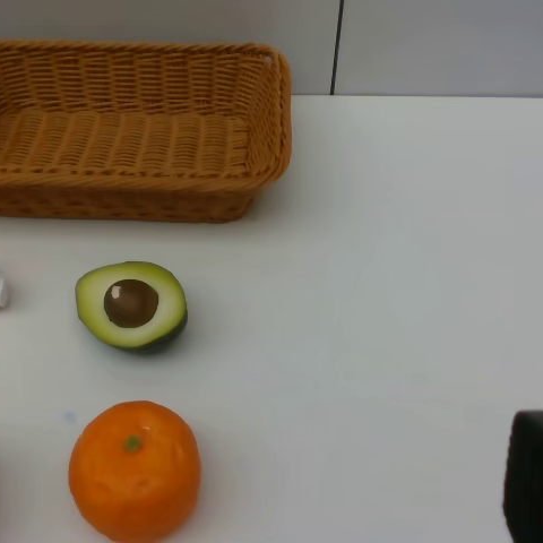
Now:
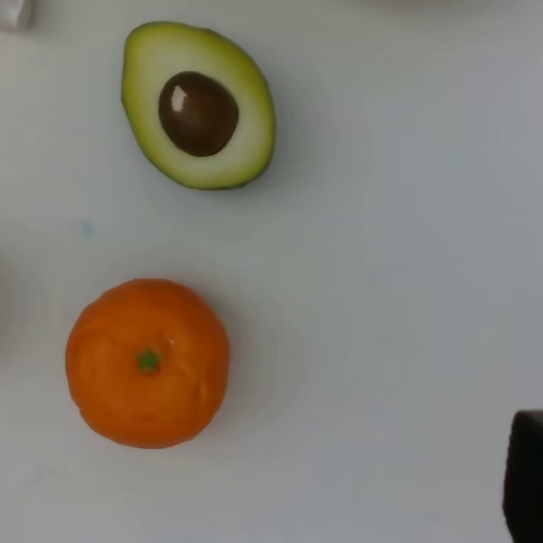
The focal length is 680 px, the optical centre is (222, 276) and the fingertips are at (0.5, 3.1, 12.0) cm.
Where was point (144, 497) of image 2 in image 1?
out of view
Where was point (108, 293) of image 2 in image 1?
[92, 421]
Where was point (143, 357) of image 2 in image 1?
[128, 442]
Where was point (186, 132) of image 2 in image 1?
[125, 316]
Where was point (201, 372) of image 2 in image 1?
[175, 438]
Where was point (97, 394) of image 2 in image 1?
[99, 478]
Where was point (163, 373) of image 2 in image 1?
[146, 448]
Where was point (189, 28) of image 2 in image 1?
[115, 265]
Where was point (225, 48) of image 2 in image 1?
[140, 265]
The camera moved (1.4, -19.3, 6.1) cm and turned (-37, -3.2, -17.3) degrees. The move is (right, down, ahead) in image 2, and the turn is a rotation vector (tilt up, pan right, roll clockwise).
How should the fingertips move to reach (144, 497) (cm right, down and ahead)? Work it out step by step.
Match in image 1: out of view, so can't triangulate
Depth: about 32.2 cm
Right of the camera = (x - centre x) * depth / focal length = (144 - 222) * 32.2 / 680 = -3.7 cm
Down from the camera = (y - centre y) * depth / focal length = (497 - 276) * 32.2 / 680 = 10.5 cm
From the fingertips = (right, down, depth) - fingertips = (-3.7, 10.5, 32.2) - (0.5, 3.1, 12.0) = (-4.2, 7.4, 20.2) cm
Between the fingers? no
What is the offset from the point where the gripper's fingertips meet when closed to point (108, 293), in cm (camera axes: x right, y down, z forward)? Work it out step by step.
Match in image 1: (92, 421)
Lens distortion: small
Corrected for the turn = (92, 421) rotated by (37, 3.2, 17.3) degrees = (153, -79)
Shift in y = -79 - 293 = -372 px
Pixels from centre = -79 - 276 = -355 px
Depth = (focal length * move down - pixels from centre * move ahead) / shift = (680 * (-19.3) - (-355) * 6.1) / (-372) = (-13124 - (-2165.5)) / (-372) = -10958.5 / (-372) = 29.5 cm
Right of the camera = (x - centre x) * depth / focal length = (108 - 222) * 29.5 / 680 = -4.9 cm
Down from the camera = (y - centre y) * depth / focal length = (293 - 276) * 29.5 / 680 = 0.7 cm
From the fingertips = (right, down, depth) - fingertips = (-4.9, 0.7, 29.5) - (0.5, 3.1, 12.0) = (-5.4, -2.4, 17.5) cm
Between the fingers? no
